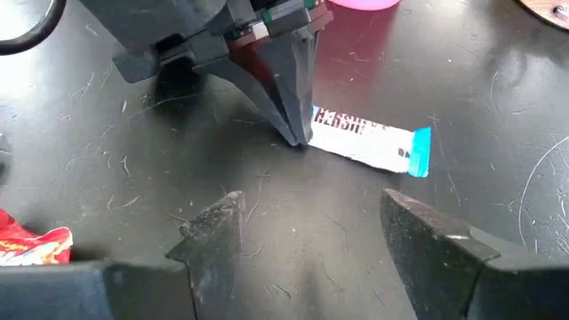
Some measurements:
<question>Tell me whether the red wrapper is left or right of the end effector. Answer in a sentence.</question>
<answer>I'd say left.</answer>
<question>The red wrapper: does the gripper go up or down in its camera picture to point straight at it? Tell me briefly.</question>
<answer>Down, as the camera sees it.</answer>
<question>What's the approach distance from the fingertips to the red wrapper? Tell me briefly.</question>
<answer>Estimated 1.3 cm.</answer>
